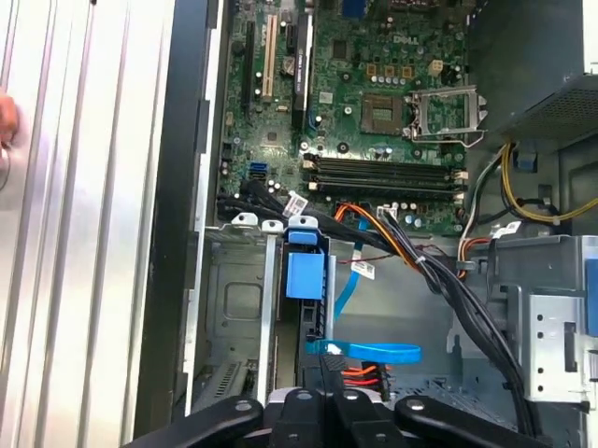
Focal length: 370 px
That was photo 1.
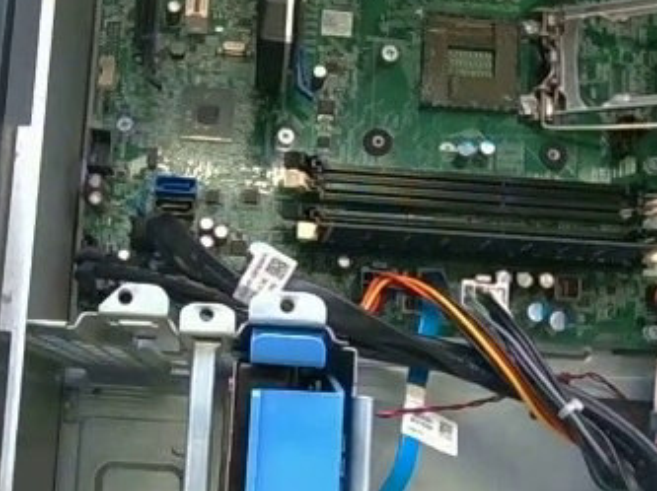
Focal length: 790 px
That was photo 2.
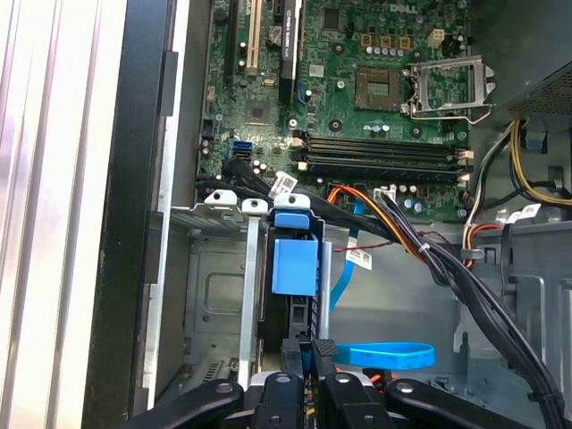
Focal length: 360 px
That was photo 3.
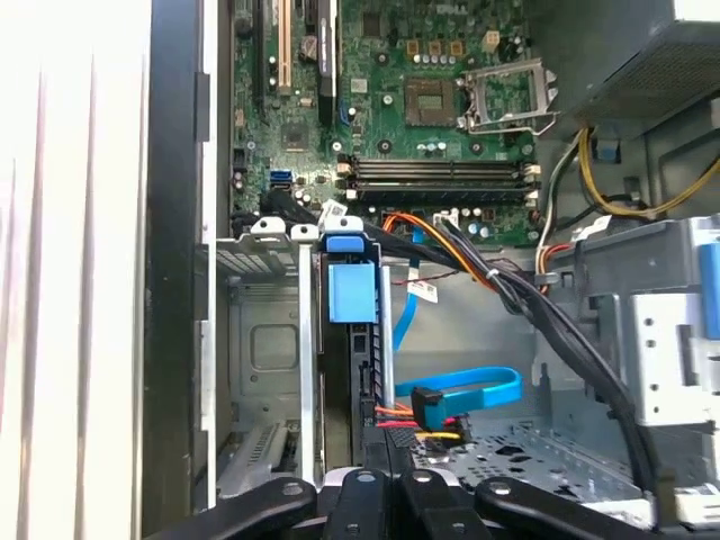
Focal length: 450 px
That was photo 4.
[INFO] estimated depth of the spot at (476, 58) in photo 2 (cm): 35.2
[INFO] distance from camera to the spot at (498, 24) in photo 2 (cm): 35.6
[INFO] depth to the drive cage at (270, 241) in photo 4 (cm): 21.6
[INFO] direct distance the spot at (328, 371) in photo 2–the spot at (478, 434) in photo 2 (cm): 17.5
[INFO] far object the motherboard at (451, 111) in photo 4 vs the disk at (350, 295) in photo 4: motherboard
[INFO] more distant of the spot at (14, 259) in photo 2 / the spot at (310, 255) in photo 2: spot at (310, 255) in photo 2
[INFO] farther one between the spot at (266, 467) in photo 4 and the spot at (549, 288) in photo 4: spot at (549, 288) in photo 4
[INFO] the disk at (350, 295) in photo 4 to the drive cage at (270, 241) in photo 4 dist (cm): 4.9
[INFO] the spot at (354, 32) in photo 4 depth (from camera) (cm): 36.6
